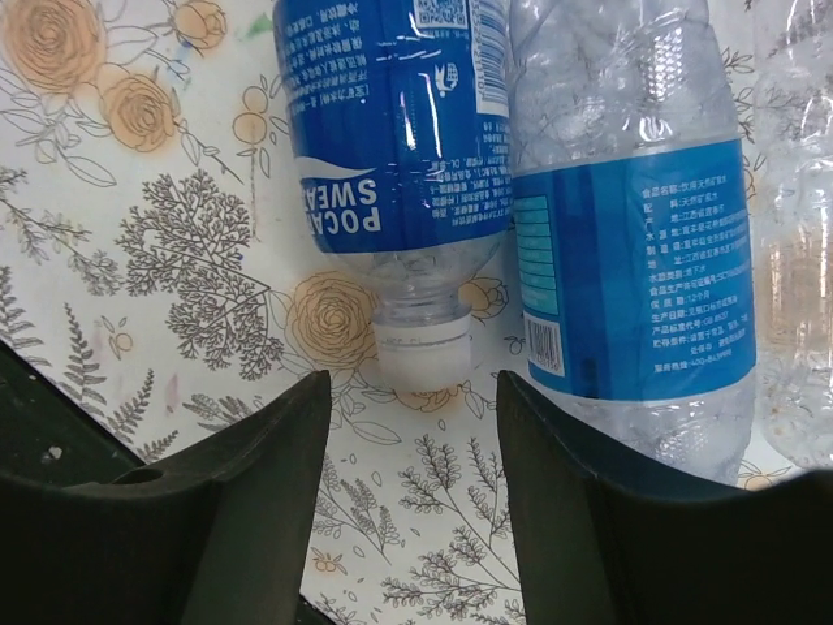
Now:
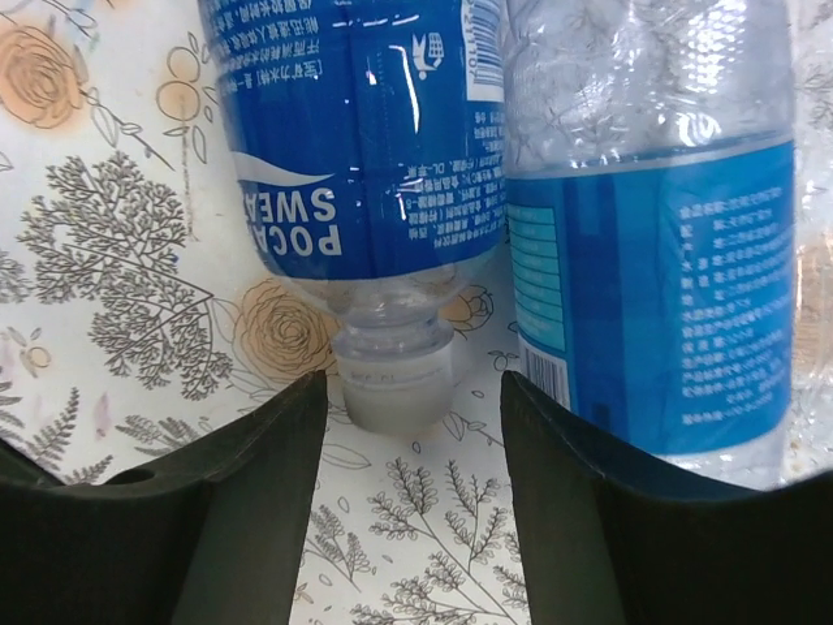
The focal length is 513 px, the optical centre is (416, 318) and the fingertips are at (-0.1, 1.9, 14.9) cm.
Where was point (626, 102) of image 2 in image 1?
[598, 109]
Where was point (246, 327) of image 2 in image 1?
[297, 315]
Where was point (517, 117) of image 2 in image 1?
[518, 128]
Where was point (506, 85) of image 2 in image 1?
[510, 103]
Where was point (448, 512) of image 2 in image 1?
[470, 487]
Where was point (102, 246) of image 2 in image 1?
[181, 247]
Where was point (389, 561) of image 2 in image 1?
[417, 534]
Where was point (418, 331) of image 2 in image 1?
[442, 303]
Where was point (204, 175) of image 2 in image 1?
[267, 187]
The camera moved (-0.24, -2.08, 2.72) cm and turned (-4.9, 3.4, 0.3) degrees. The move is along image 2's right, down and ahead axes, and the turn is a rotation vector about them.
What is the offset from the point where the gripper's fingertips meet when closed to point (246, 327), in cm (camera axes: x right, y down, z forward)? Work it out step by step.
Same point in image 1: (297, 315)
Lens distortion: small
Corrected for the turn = (297, 315) rotated by (4.9, -3.4, -0.3) degrees = (264, 271)
Shift in y = 271 − 327 = -56 px
Pixels from centre = 271 − 318 = -47 px
Depth = (focal length × move down − pixels from centre × move ahead) / shift = (513 × (-2.08) − (-47) × 2.72) / (-56) = (-1067.04 − (-127.84)) / (-56) = -939.2 / (-56) = 16.8 cm
Right of the camera = (x − centre x) × depth / focal length = (246 − 416) × 16.8 / 513 = -5.6 cm
Down from the camera = (y − centre y) × depth / focal length = (327 − 318) × 16.8 / 513 = 0.3 cm
From the fingertips = (right, down, depth) − fingertips = (-5.6, 0.3, 16.8) − (-0.1, 1.9, 14.9) = (-5.5, -1.6, 1.9) cm
Between the fingers? no
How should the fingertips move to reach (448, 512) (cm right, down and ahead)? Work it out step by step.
Same point in image 1: (470, 487)
Lens distortion: small
Corrected for the turn = (470, 487) rotated by (4.9, -3.4, -0.3) degrees = (439, 439)
Shift in y = 439 − 512 = -73 px
Pixels from centre = 439 − 318 = 121 px
Depth = (focal length × move down − pixels from centre × move ahead) / shift = (513 × (-2.08) − 121 × 2.72) / (-73) = (-1067.04 − 329.12) / (-73) = -1396.16 / (-73) = 19.1 cm
Right of the camera = (x − centre x) × depth / focal length = (448 − 416) × 19.1 / 513 = 1.2 cm
Down from the camera = (y − centre y) × depth / focal length = (512 − 318) × 19.1 / 513 = 7.2 cm
From the fingertips = (right, down, depth) − fingertips = (1.2, 7.2, 19.1) − (-0.1, 1.9, 14.9) = (1.3, 5.3, 4.2) cm
Between the fingers? no
